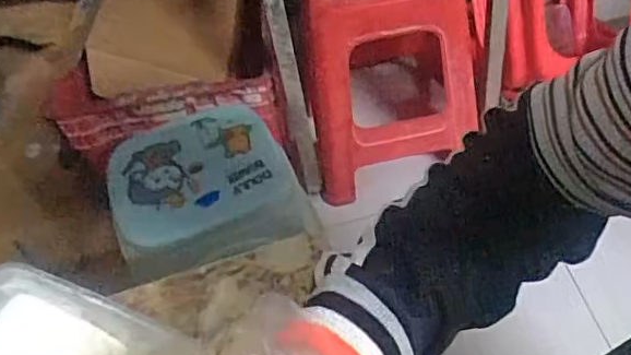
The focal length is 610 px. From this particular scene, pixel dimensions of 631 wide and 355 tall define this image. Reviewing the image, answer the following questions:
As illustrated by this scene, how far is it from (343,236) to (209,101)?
14.19 inches

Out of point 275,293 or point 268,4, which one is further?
point 268,4

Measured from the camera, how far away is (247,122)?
1.02 m

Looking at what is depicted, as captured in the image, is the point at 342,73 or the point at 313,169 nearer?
the point at 342,73

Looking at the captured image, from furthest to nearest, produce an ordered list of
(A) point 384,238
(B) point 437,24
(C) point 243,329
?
(B) point 437,24 > (C) point 243,329 > (A) point 384,238

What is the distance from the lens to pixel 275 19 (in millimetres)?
964

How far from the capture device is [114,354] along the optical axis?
0.49 meters

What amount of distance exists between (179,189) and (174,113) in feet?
0.66

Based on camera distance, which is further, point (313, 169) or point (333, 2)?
point (313, 169)

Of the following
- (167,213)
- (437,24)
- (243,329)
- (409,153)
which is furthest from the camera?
(409,153)

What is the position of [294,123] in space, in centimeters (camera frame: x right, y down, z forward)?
(-3.8, -10.1, 116.6)

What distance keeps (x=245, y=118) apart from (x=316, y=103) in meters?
0.16

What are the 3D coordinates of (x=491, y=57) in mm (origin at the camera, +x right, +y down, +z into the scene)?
(338, -230, 1141)

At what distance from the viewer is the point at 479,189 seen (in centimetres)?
34.1

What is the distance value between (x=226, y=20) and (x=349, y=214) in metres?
0.52

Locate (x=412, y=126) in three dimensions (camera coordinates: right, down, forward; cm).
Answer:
(18.2, -9.6, 113.6)

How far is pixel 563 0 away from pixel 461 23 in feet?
1.35

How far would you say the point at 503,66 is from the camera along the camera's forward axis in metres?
1.17

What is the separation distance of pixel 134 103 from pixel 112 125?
0.198ft

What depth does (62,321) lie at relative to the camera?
524mm

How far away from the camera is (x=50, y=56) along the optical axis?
1158mm

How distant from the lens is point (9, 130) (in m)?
1.08

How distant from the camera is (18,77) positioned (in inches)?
45.35
